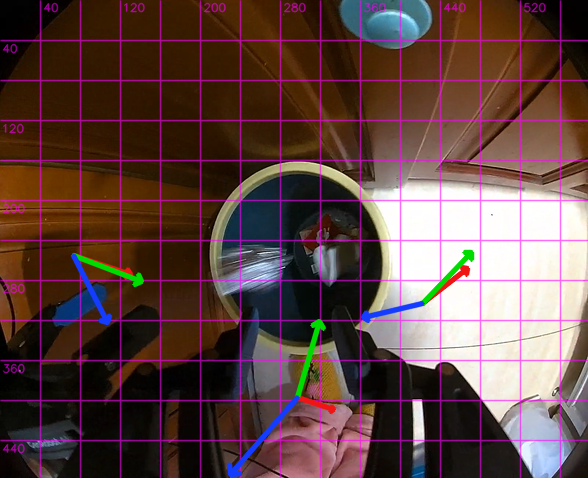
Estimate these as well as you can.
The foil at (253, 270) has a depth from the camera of 38.1 cm.
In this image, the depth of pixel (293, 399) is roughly 55.5 cm.
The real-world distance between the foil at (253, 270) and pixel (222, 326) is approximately 18.8 cm.
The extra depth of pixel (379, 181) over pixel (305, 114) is 17.1 cm.
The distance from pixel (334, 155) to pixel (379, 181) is 11.7 cm.
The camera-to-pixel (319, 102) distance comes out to 13.5 cm.
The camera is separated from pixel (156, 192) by 30.3 cm.
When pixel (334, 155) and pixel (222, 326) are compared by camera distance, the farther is pixel (222, 326).
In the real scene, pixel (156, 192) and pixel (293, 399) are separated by 61.4 cm, point to point.
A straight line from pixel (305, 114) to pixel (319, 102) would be 2.2 cm long.
